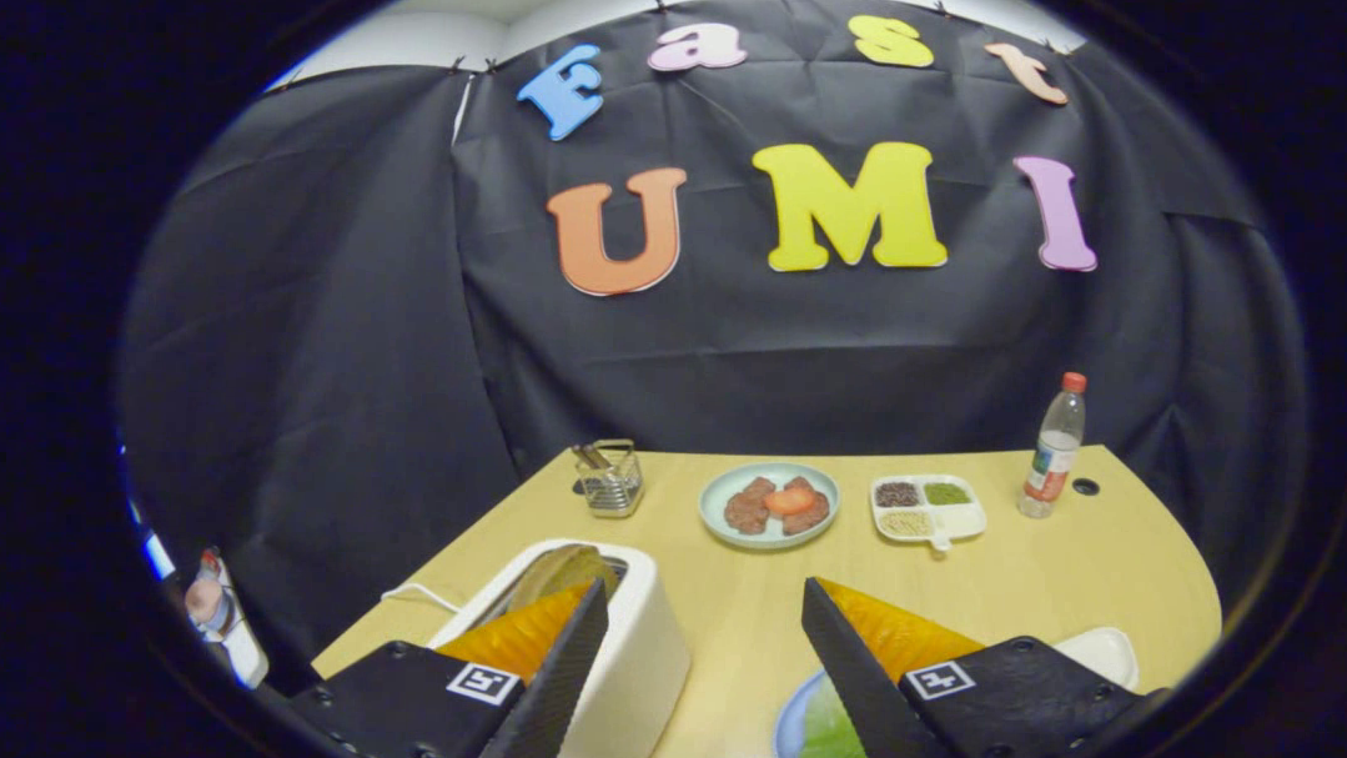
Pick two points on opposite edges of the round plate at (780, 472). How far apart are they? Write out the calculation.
True span ≈ 20.0 cm
Edge pixels: (699, 505), (839, 505)
Span in pixels = 839 - 699 = 140 px
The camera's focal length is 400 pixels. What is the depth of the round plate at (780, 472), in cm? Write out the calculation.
Depth = focal length * true span / span in pixels = 400 * 20.0 / 140 = 57.1 cm
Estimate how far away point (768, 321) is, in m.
0.764
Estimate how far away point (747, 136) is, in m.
0.632
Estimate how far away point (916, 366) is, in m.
0.725
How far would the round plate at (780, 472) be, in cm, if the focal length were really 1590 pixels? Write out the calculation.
Depth = focal length * true span / span in pixels = 1590 * 20.0 / 140 = 227.1 cm
